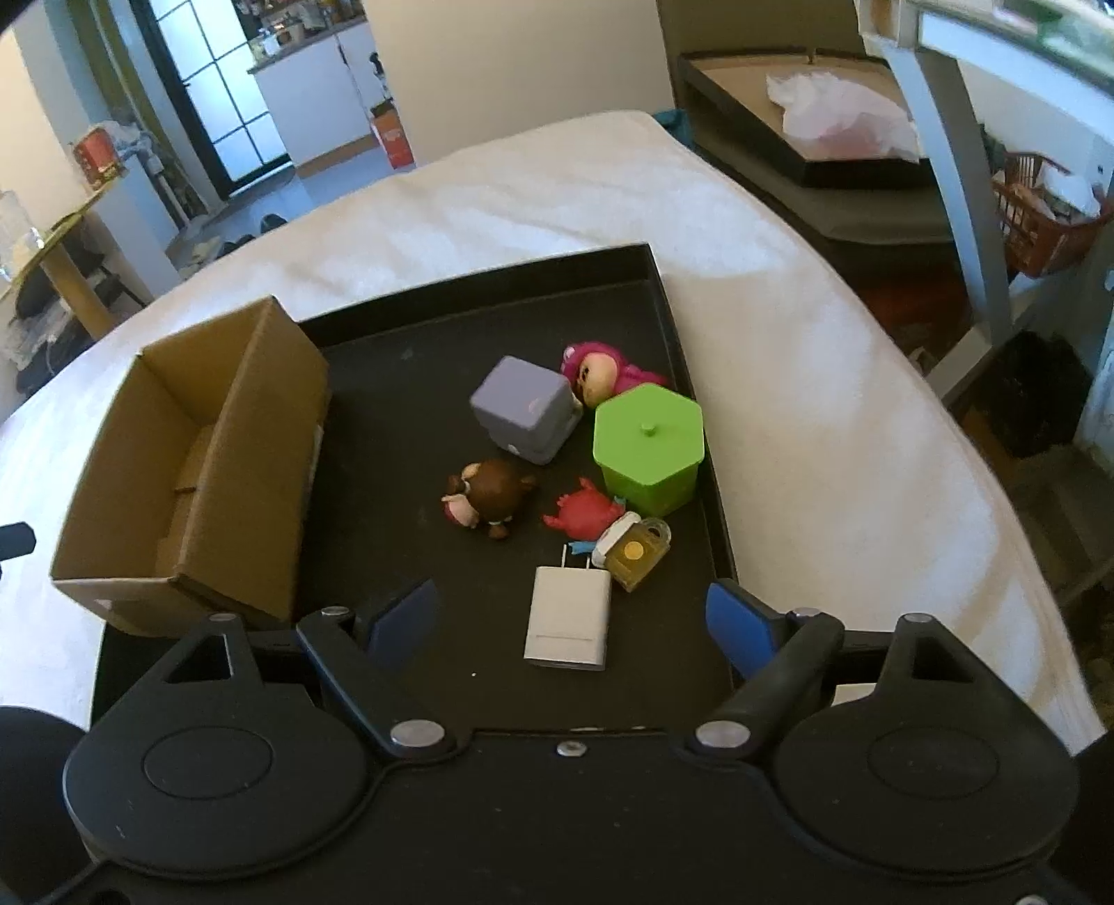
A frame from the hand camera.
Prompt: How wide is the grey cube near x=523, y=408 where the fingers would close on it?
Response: 5.2cm, roughly.

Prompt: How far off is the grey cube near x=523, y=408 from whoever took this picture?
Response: Maybe 25.2cm.

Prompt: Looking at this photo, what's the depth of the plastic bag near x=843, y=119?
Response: It's 39.6cm away.

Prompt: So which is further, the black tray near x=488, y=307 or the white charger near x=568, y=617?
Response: The black tray sits farther back.

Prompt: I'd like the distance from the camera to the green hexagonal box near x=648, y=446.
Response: It's roughly 22.3cm from the lens.

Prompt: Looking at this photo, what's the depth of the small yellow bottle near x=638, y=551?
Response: Somewhere near 22.2cm.

